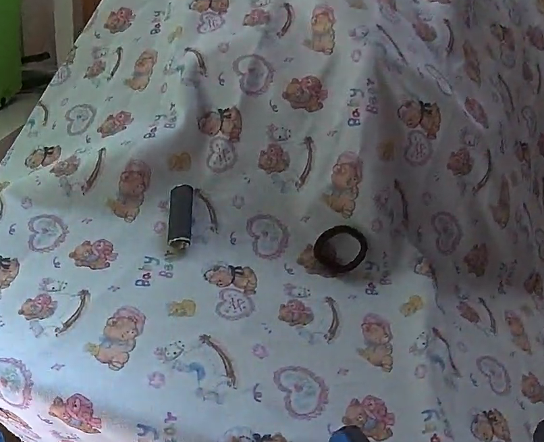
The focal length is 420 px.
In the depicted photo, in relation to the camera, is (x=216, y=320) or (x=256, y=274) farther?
(x=256, y=274)

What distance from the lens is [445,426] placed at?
21.6cm

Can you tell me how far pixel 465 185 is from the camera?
0.334 metres

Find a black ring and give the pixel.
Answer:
[340,251]

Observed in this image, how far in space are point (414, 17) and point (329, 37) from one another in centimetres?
10.7

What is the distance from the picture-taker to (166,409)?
0.191 meters

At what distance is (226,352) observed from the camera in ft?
0.762

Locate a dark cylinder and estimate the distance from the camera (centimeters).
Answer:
[181,217], 30.1 centimeters

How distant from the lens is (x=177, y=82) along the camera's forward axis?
32.5 cm

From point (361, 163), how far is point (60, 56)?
0.432 meters

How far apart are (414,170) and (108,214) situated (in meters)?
0.248

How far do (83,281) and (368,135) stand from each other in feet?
0.764

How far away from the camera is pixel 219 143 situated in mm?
327

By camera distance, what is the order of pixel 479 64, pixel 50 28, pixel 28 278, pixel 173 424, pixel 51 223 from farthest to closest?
1. pixel 50 28
2. pixel 479 64
3. pixel 51 223
4. pixel 28 278
5. pixel 173 424

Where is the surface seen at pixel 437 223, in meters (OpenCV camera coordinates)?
(0.144, -0.004, 0.341)

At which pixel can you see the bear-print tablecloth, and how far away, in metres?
[302,334], 0.258 metres

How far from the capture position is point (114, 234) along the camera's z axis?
0.962ft

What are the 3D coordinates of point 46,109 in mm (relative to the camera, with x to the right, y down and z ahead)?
(-212, -121, 358)

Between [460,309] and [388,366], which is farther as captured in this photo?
[460,309]

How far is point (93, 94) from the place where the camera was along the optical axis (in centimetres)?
35.6
